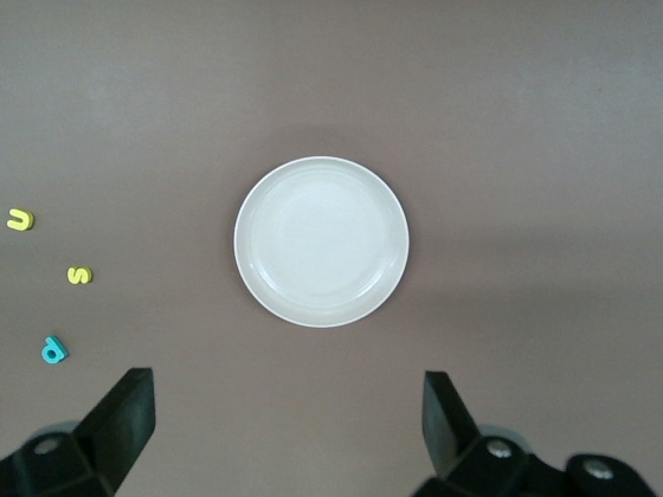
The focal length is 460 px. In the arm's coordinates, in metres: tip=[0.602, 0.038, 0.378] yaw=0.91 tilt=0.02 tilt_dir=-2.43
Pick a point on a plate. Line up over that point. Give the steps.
Plate: pixel (321, 239)
Where the gripper would land: (315, 230)
Offset right in the picture ≈ 0.006 m
Offset up in the picture ≈ -0.011 m
Picture right, in the arm's axes = (cos(yaw), sin(yaw)) = (cos(0.91), sin(0.91)) = (0.614, 0.790)
Picture up, in the arm's axes = (-sin(yaw), cos(yaw)) = (-0.790, 0.614)
Move = offset right * picture right + offset up * picture up = 0.006 * (0.614, 0.790) + (-0.011) * (-0.790, 0.614) = (0.012, -0.002) m
Target = tip + move = (0.602, 0.038) + (0.012, -0.002) = (0.614, 0.036) m
Distance to move = sqrt(0.012^2 + (-0.002)^2) = 0.012 m
Lined up to begin with (within 0.02 m)? 0.012 < 0.02, so yes
